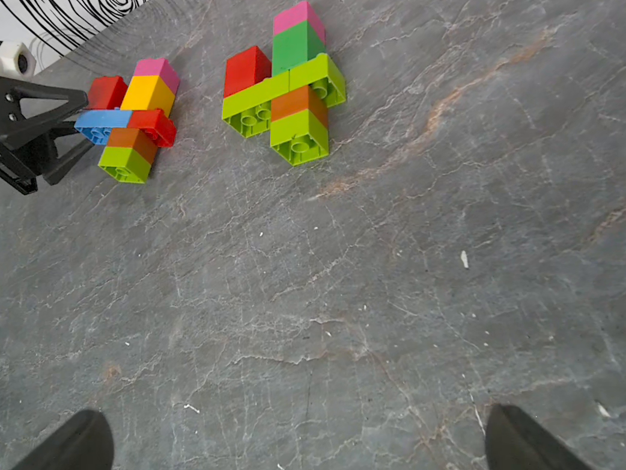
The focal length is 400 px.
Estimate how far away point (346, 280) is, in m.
0.254
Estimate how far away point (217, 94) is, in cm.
38.9
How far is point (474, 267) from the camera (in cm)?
21.8
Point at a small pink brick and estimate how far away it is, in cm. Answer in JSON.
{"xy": [151, 67], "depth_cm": 41.0}
